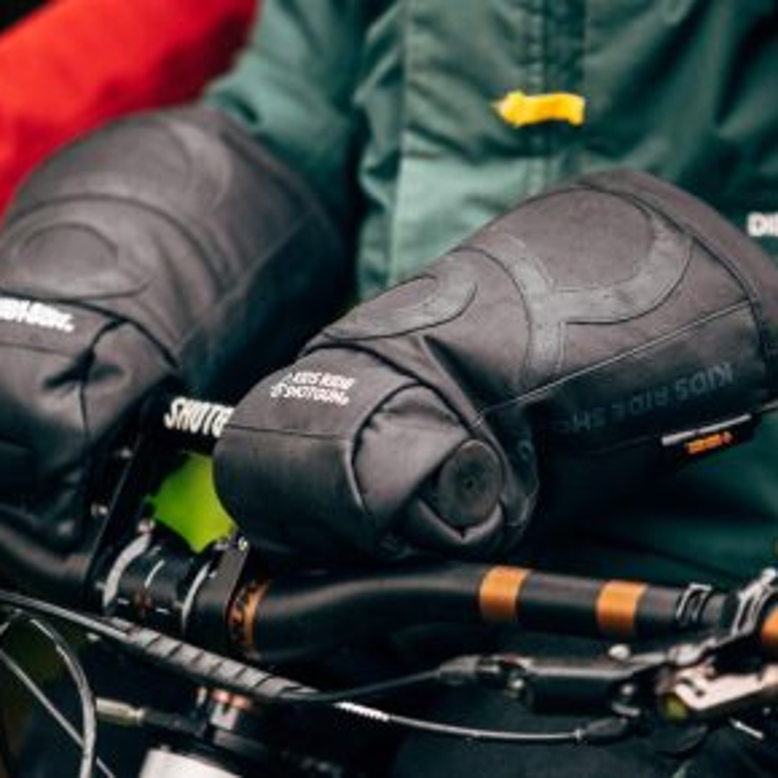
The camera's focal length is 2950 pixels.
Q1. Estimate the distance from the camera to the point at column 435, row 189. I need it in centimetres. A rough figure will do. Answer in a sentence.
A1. The z-distance from the camera to the point at column 435, row 189 is 136 centimeters.

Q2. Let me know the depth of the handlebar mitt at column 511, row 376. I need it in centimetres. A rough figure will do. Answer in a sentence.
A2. Looking through the camera, the handlebar mitt at column 511, row 376 is about 116 centimeters away.

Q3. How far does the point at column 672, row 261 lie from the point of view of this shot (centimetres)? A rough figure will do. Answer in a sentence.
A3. The distance from the camera to the point at column 672, row 261 is 119 centimeters.

